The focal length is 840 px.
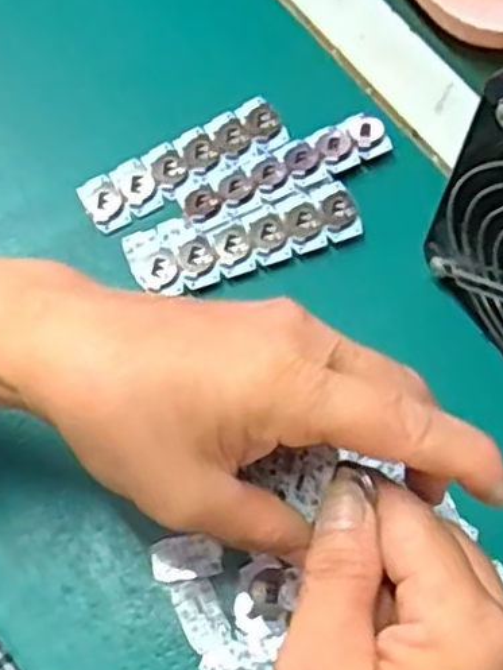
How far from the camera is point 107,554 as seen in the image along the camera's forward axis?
361 millimetres

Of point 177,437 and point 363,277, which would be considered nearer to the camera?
point 177,437

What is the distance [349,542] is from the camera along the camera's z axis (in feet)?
0.798

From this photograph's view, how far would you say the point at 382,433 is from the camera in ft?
0.754

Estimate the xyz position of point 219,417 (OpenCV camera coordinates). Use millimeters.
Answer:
(-9, 23, 232)

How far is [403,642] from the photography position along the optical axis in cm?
21.8

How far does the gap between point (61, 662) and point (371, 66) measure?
0.330 meters

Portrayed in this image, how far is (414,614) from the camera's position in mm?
221

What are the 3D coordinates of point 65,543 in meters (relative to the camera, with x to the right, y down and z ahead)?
(-0.082, 0.092, 0.363)

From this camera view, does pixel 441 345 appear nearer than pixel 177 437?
No

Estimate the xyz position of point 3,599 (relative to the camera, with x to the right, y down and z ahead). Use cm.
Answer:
(-10.7, 11.4, 35.2)

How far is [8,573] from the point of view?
0.356 metres

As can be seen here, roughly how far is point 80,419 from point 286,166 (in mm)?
221

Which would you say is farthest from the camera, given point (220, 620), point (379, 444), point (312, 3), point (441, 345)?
point (312, 3)

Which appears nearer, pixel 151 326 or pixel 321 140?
pixel 151 326

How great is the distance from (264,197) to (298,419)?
20.6 centimetres

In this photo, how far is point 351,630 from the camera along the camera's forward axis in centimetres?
22.2

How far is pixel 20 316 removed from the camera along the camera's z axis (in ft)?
0.829

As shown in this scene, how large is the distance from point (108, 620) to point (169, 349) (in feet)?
0.533

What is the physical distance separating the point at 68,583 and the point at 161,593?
0.134 feet

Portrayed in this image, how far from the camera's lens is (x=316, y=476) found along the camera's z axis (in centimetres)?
26.5

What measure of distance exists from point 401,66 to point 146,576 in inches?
11.30

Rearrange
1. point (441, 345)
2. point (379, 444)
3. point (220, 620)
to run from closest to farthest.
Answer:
point (379, 444), point (220, 620), point (441, 345)
